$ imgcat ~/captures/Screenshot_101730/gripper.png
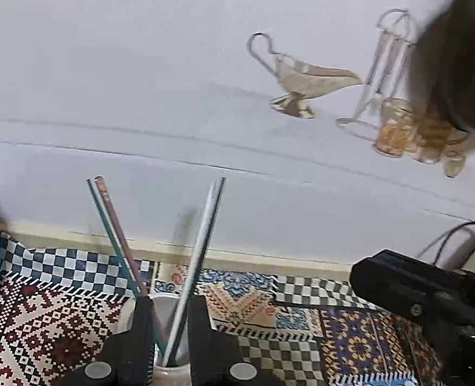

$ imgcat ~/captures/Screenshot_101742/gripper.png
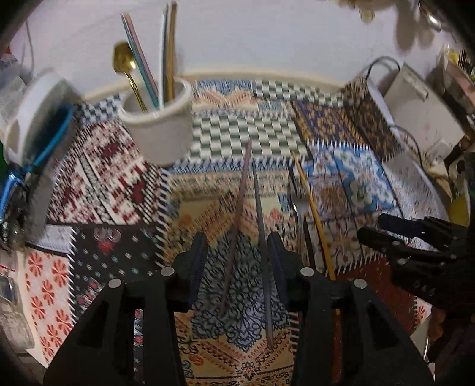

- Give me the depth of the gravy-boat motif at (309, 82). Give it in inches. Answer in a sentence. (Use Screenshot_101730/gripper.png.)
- It's 13.4 in away.
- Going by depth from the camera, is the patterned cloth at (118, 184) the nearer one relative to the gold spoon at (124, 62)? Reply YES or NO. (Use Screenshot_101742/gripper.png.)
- NO.
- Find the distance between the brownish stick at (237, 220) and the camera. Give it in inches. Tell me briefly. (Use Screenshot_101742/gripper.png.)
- Close to 8.3 in.
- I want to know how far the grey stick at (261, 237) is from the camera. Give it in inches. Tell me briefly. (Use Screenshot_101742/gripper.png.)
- About 8.0 in.
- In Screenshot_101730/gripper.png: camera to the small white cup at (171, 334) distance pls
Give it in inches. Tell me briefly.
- About 11.5 in from the camera.
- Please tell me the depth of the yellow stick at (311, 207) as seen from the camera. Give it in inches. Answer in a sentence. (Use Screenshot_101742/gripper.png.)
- It's 8.9 in away.
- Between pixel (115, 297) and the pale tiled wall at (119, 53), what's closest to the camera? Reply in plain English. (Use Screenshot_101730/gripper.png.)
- The pale tiled wall at (119, 53), by the look of it.
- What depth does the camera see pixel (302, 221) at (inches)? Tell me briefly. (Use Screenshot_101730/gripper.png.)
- 17.6 in, roughly.
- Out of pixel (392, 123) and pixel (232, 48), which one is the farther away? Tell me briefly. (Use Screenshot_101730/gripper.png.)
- Pixel (392, 123).
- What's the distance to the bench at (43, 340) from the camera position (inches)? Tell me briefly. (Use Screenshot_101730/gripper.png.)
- About 12.1 in.
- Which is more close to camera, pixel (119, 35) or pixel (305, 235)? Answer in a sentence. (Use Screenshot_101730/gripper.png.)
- Pixel (119, 35) is nearer.
